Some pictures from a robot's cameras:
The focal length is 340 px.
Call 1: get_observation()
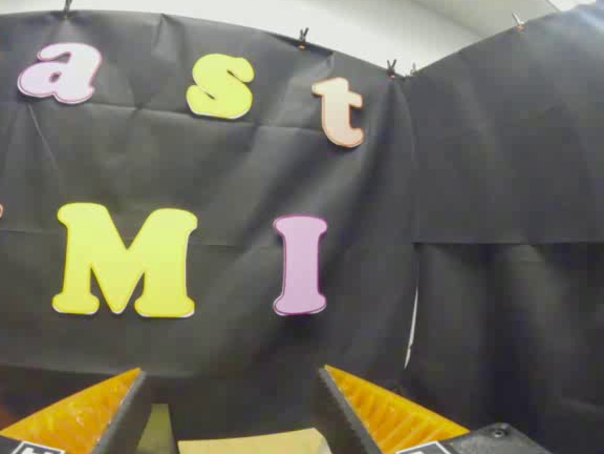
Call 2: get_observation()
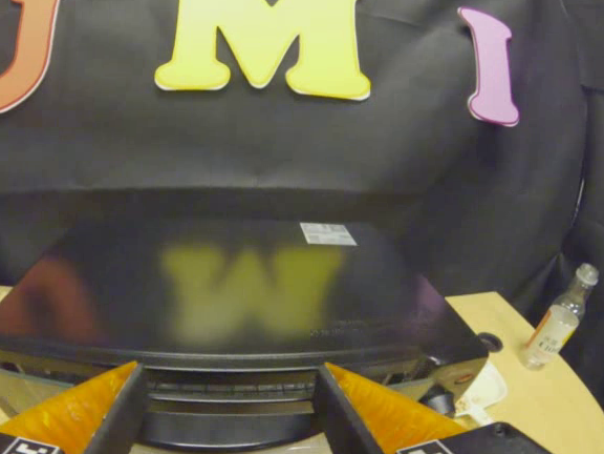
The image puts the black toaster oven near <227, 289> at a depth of 0.21 m.
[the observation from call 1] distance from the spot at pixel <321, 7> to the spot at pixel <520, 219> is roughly 1.11 m
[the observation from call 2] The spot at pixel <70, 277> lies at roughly 0.19 m from the camera.
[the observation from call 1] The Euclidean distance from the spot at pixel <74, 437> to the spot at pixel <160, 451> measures 0.44 m.
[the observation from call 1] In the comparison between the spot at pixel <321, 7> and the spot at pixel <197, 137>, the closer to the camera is the spot at pixel <197, 137>.
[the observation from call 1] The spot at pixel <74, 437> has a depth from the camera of 0.07 m.
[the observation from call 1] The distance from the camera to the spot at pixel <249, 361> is 0.80 m.
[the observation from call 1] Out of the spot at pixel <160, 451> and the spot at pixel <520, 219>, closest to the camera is the spot at pixel <160, 451>.
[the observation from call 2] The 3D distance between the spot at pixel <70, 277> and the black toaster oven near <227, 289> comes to 0.11 m.
